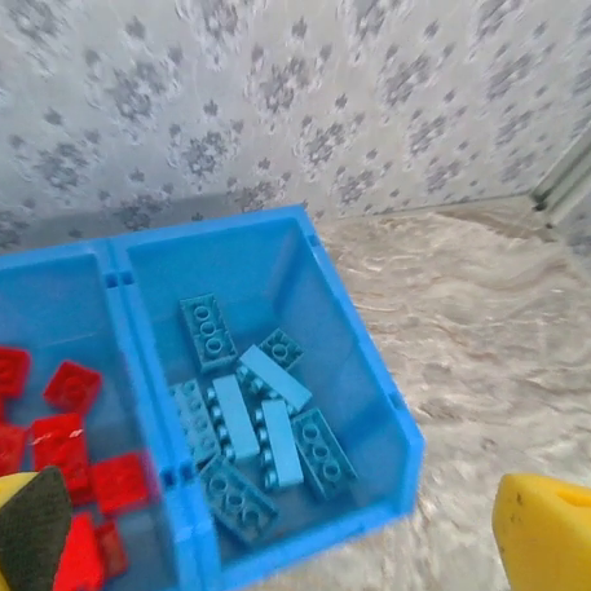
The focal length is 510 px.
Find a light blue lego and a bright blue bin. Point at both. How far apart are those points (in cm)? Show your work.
Light blue lego: pixel (330, 472), depth ≈ 39.6 cm
Bright blue bin: pixel (276, 274), depth ≈ 44.9 cm
Offset across the image ≈ 16.4 cm
Depth offset = 44.9 - 39.6 = 5.3 cm
Total distance = √(offset across the image² + depth offset²) = √(16.4² + 5.3²) = 17.2 cm
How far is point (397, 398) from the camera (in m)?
0.336
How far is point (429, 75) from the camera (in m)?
0.443
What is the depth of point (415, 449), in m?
0.320
